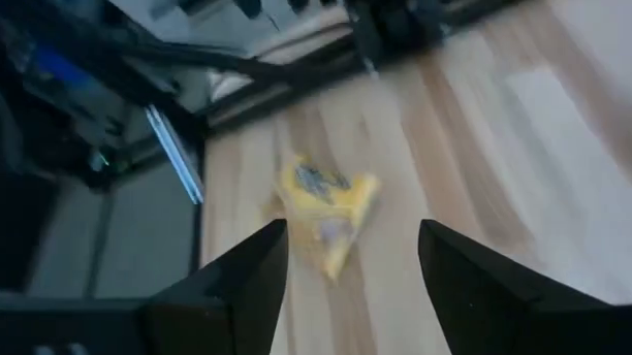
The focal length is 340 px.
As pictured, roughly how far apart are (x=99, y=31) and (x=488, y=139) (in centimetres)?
45.4

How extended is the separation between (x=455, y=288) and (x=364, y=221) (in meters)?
0.295

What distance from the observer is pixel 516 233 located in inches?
11.98

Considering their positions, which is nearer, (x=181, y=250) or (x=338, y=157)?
(x=338, y=157)

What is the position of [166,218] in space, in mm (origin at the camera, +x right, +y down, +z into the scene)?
(-229, 63, 516)

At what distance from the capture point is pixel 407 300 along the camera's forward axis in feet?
1.060

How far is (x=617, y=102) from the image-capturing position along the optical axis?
30.8cm

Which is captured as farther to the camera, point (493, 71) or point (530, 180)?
point (493, 71)

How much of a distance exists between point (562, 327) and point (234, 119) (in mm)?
518

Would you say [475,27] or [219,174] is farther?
[219,174]

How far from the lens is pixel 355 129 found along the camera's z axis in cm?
42.6

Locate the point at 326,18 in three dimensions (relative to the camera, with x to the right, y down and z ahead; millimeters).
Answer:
(17, -251, 522)

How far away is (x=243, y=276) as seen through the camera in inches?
2.63

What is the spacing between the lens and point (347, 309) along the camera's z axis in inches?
13.58

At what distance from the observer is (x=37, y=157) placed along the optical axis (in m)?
0.518

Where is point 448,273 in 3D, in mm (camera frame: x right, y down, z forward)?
(34, 25, 84)

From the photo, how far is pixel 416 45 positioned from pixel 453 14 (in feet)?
0.198

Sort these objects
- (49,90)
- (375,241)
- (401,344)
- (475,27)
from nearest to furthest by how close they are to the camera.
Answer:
(401,344), (375,241), (475,27), (49,90)

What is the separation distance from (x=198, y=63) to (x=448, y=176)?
33.3cm

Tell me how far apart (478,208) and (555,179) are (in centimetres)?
7.4

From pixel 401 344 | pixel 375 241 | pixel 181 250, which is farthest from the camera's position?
pixel 181 250

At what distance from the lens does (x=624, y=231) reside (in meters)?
0.271

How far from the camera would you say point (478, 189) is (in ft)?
1.095
